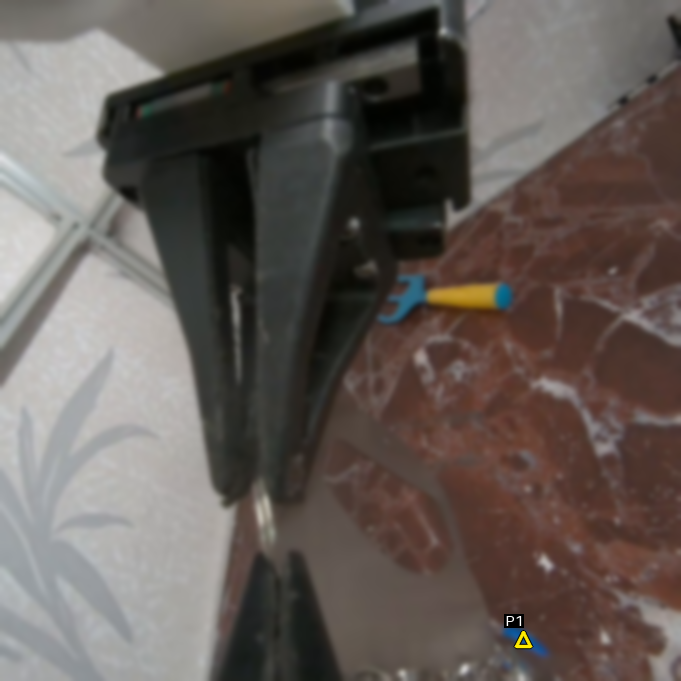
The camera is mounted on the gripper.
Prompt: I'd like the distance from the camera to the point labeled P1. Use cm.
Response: 29.6 cm

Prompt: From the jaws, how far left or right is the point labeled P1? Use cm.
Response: 16.6 cm to the right

